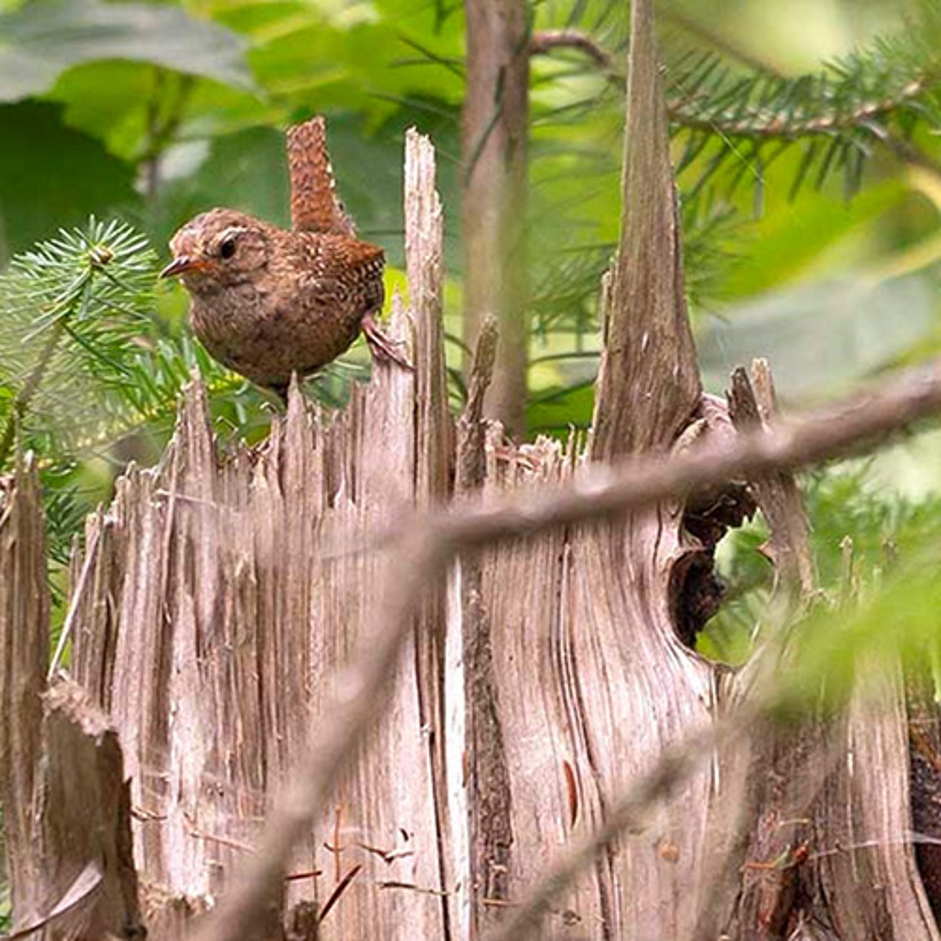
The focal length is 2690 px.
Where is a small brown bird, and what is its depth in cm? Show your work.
Location: (283, 279)
Edges: (256, 382), (322, 121)
Span in pixels = √((322 − 256)² + (382 − 121)²) = 269 px
True span ≈ 8.0 cm
Depth = focal length × true span / span in pixels = 2690 × 8.0 / 269 = 80.0 cm
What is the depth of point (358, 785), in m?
0.650
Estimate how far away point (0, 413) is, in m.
0.708
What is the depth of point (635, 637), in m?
0.665
